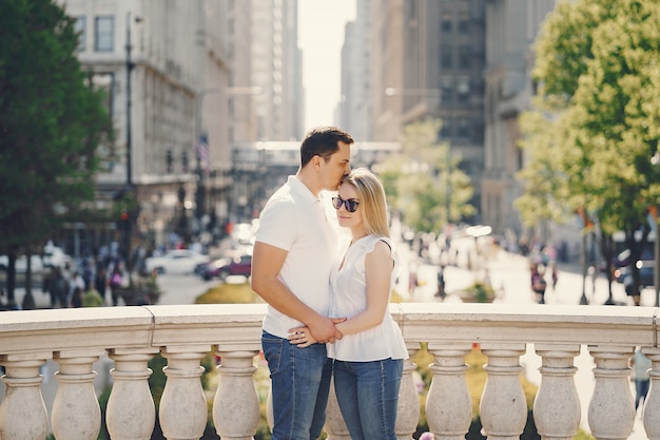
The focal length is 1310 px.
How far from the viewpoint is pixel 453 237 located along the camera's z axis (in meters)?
79.9

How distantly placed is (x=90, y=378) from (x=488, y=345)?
2.26 metres

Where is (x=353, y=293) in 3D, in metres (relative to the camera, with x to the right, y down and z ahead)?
(0.13, 0.39, 6.93)

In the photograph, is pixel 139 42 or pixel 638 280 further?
pixel 139 42

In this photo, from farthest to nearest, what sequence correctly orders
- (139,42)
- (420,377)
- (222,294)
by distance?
(139,42)
(222,294)
(420,377)

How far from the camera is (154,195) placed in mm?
74750

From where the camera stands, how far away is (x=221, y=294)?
78.4 feet

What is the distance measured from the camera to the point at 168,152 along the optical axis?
6719 centimetres

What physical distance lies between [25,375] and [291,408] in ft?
4.75

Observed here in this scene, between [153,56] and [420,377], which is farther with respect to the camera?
[153,56]

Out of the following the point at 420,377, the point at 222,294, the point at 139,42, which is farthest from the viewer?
the point at 139,42

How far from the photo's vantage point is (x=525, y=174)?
161ft

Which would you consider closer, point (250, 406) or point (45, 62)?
point (250, 406)

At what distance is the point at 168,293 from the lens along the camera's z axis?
4709 centimetres

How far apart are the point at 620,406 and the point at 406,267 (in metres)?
53.6

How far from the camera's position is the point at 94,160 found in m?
39.5

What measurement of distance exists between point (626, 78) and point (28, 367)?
968 inches

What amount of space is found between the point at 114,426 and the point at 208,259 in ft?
176

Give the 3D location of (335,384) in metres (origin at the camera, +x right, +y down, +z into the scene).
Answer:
(0.03, 0.89, 7.03)

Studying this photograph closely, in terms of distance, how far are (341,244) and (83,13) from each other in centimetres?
6344

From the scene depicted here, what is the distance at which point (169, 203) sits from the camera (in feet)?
251

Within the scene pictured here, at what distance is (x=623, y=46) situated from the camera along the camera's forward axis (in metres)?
30.0

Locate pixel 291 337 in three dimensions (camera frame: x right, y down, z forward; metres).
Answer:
(-0.20, 0.62, 6.86)
